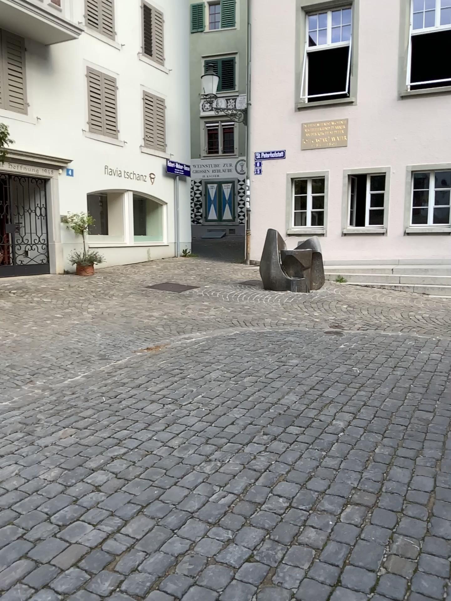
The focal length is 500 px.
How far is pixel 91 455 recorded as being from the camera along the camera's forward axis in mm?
3029

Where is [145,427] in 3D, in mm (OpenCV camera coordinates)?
(-558, 887, 3445)

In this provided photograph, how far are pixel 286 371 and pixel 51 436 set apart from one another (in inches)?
89.7

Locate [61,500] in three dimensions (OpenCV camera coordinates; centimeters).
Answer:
(-84, 103, 254)

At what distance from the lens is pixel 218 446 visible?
3.15m

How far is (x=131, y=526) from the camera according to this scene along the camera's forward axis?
91.1 inches

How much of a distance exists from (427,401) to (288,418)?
3.86 feet

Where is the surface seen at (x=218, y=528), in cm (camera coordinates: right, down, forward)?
(-4, 106, 230)

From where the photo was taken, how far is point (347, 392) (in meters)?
4.17

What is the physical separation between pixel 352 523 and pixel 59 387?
281cm

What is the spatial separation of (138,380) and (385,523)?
2630 mm

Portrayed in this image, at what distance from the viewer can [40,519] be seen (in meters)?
2.38

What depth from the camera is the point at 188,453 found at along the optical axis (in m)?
3.06

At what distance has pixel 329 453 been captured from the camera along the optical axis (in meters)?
3.05

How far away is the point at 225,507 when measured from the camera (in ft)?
8.10

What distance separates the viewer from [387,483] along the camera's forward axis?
8.86 ft
